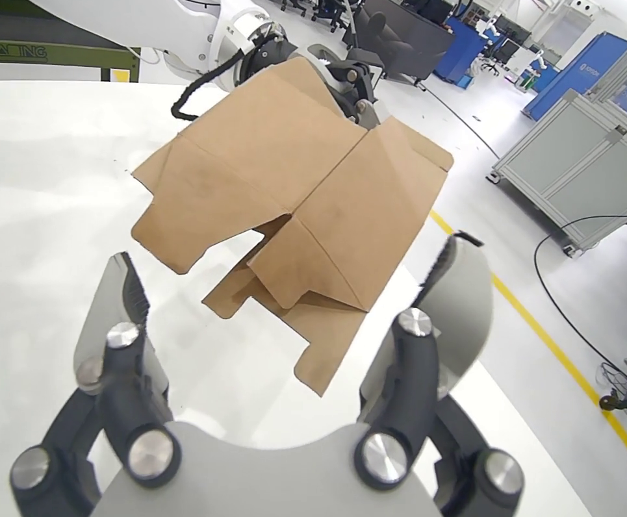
Of the surface at [396, 37] and the surface at [324, 20], the one nearer the lens is the surface at [396, 37].
In this image, the depth of the surface at [505, 49] is roughly 5.25 m.
From the camera's viewpoint, the farther of the surface at [592, 208] and the surface at [308, 266] is the surface at [592, 208].
From the surface at [505, 49] to the surface at [417, 115] it is 3.74 m.
The surface at [386, 195] sits 0.20 m from the camera.
The surface at [417, 115] is at a depth of 3.15 m.
The segment joining the surface at [386, 195] and the surface at [396, 37] has a length of 3.98 m.
